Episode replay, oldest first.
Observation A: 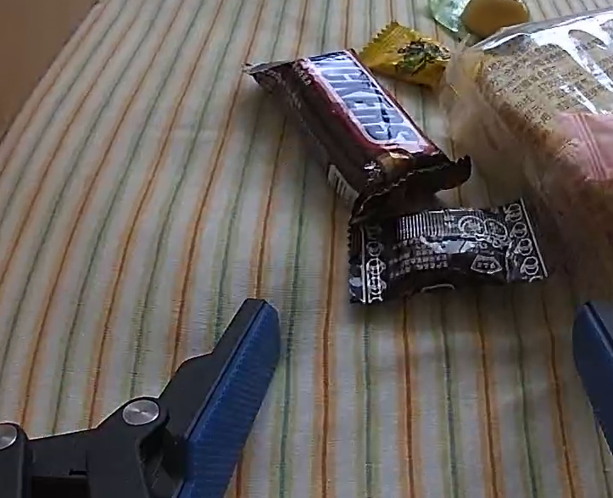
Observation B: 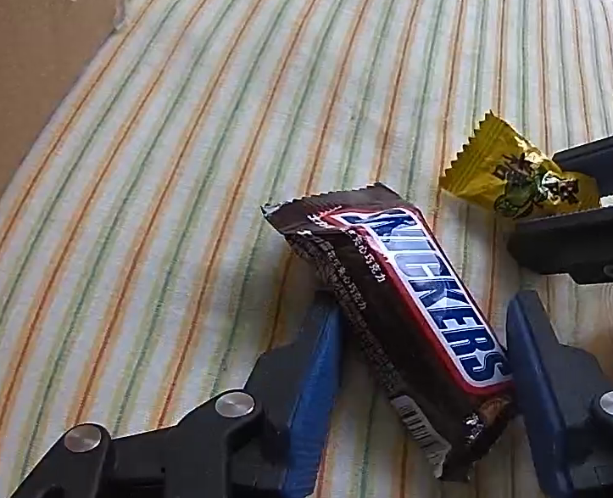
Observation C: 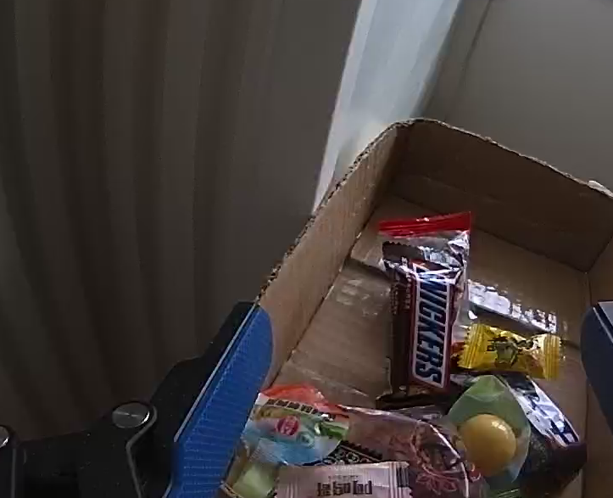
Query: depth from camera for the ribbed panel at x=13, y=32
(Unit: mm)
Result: around 182 millimetres
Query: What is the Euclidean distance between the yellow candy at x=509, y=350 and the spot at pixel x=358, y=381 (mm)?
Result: around 73 millimetres
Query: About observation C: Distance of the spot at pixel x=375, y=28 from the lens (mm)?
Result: around 236 millimetres
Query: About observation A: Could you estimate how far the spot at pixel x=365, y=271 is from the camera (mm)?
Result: around 131 millimetres
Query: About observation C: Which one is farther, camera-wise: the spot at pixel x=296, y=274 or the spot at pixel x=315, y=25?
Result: the spot at pixel x=296, y=274
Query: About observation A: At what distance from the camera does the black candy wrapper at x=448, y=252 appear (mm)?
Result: around 125 millimetres
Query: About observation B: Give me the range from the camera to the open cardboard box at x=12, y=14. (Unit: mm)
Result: around 94 millimetres
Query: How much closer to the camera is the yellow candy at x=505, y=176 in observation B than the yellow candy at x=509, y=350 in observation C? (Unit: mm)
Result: 89 millimetres
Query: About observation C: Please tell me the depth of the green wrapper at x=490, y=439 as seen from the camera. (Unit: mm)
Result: around 196 millimetres
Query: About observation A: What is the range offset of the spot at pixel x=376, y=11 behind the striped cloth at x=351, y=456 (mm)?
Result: around 96 millimetres
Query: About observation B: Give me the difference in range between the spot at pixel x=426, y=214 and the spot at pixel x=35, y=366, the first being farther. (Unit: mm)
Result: around 34 millimetres
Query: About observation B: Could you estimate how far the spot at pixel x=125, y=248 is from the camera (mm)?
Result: around 127 millimetres
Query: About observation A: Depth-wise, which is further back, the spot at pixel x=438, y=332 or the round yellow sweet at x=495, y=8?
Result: the round yellow sweet at x=495, y=8
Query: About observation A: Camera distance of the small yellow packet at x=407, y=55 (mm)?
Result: around 178 millimetres
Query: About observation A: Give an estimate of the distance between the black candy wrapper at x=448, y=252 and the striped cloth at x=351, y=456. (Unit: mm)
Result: around 54 millimetres
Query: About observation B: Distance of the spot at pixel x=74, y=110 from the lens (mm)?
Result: around 141 millimetres
